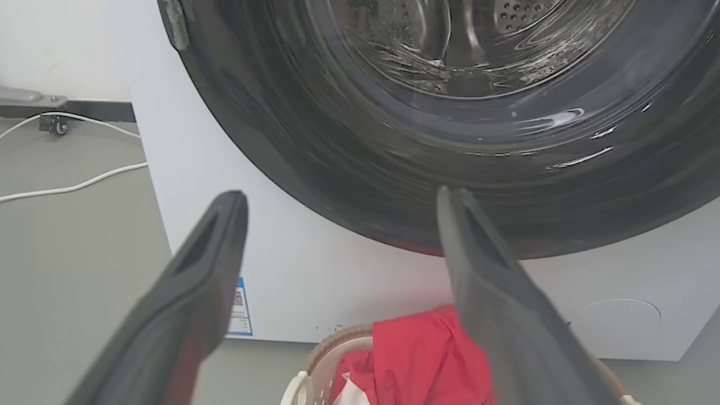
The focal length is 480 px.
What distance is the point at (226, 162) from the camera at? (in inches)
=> 17.7
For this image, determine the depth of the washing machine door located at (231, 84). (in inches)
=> 14.3
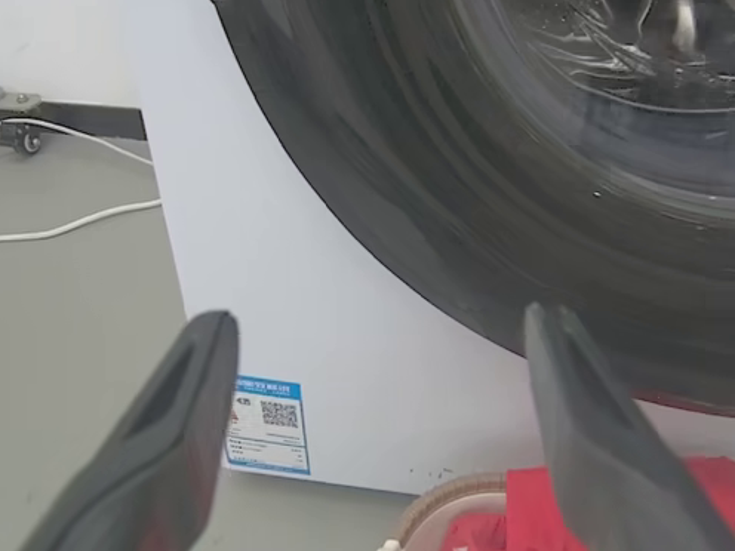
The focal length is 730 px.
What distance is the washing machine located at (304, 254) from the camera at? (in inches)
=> 17.5
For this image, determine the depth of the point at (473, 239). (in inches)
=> 14.5
